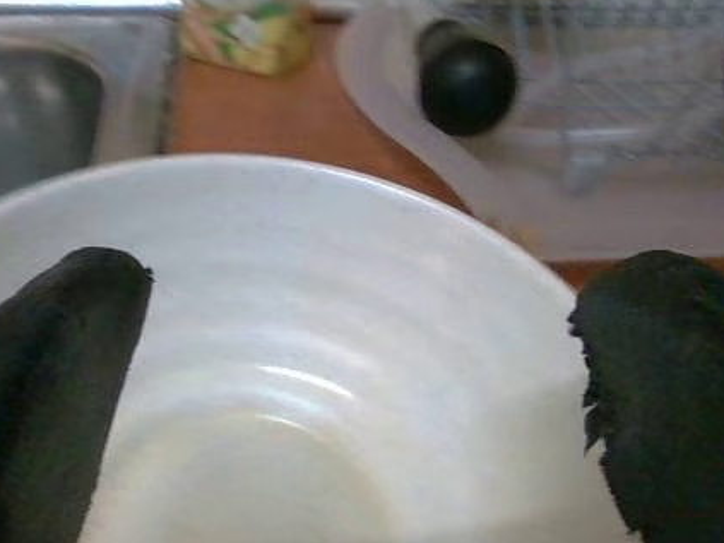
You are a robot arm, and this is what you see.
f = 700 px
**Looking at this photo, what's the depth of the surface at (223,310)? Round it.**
0.19 metres

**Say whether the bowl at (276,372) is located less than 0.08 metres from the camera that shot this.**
no

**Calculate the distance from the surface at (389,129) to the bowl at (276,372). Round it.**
0.16 metres

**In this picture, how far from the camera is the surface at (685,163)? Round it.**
0.33 metres

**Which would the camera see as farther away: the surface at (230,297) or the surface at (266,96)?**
the surface at (266,96)

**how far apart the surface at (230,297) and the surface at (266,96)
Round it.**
0.22 metres

